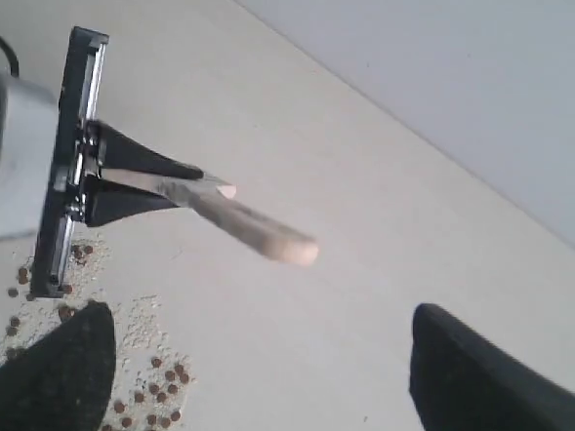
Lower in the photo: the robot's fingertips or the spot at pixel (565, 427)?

the spot at pixel (565, 427)

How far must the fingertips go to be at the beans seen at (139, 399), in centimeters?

33.4

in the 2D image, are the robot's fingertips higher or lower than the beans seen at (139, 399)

higher

